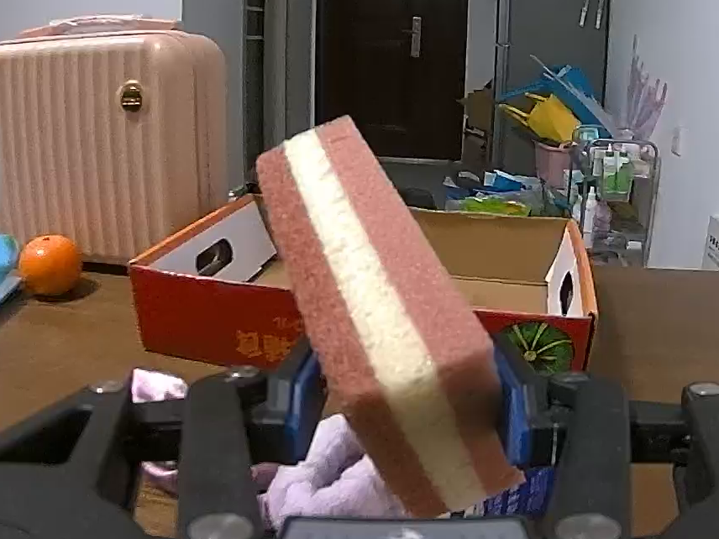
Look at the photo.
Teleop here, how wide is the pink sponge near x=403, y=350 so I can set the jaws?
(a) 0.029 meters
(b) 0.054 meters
a
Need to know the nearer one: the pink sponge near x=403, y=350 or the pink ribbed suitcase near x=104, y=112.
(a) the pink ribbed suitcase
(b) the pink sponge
b
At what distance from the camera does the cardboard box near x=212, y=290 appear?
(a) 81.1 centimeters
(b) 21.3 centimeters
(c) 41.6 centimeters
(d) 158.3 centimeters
c
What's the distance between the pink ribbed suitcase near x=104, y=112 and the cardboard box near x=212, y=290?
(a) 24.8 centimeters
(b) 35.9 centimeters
a
